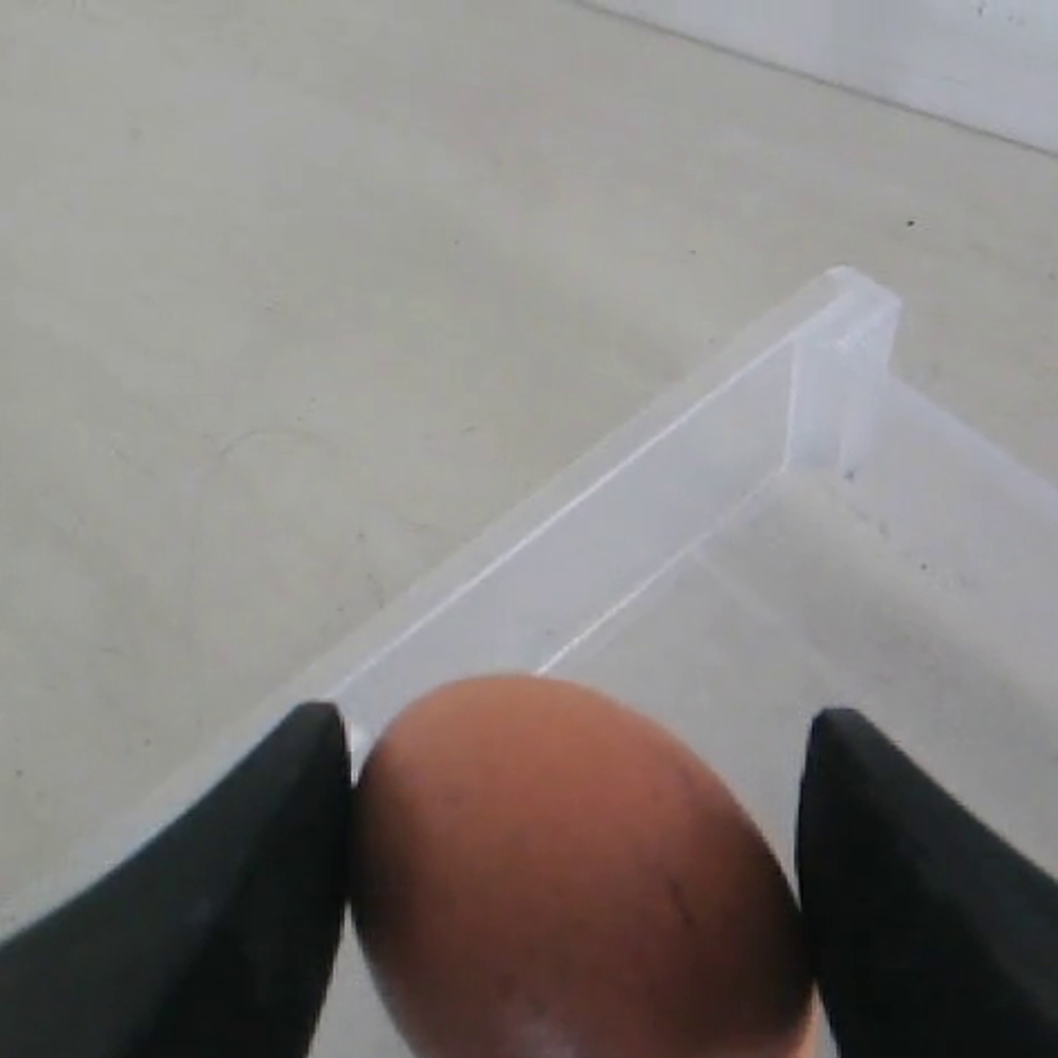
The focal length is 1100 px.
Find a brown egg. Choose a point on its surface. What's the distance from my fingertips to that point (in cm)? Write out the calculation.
Where the fingertips would meet: pixel (579, 783), depth ≈ 12.0 cm
Brown egg: pixel (571, 904), depth ≈ 9.5 cm
Forward = object depth - fingertip depth = 9.5 - 12.0 = -2.5 cm
Right of the fingertips ≈ -0.1 cm
Down from the fingertips ≈ 0.4 cm
Total distance = √(forward² + right² + down²) = √((-2.5)² + (-0.1)² + 0.4²) = 2.5 cm
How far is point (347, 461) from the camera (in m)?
0.346
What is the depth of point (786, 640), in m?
0.289
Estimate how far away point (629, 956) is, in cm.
9.4
